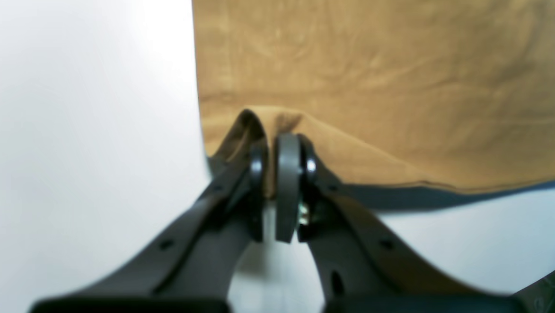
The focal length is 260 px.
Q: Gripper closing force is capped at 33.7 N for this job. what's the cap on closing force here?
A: The closing force is capped at 33.7 N.
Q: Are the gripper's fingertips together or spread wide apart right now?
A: close together
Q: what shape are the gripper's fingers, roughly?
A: long and narrow
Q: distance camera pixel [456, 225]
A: The estimated depth of pixel [456, 225] from the camera is 0.210 m.
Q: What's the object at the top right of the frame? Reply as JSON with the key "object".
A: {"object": "tan cloth"}
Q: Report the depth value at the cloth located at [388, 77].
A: Judging by eye, the cloth located at [388, 77] is 0.192 m from the camera.
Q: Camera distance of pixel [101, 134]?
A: The distance between the lens and pixel [101, 134] is 0.153 m.
